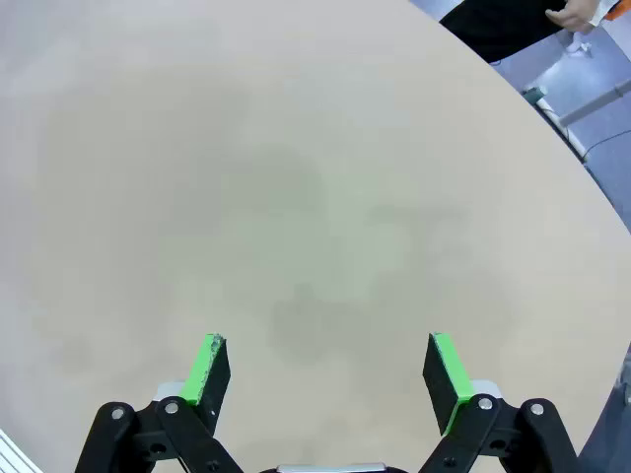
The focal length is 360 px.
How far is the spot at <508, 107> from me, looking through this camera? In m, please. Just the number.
0.316

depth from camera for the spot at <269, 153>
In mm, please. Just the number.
266

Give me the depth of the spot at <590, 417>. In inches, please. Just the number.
11.6

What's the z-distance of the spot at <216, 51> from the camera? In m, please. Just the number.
0.270

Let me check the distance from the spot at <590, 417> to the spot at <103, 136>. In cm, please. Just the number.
58.0

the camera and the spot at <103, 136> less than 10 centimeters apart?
No

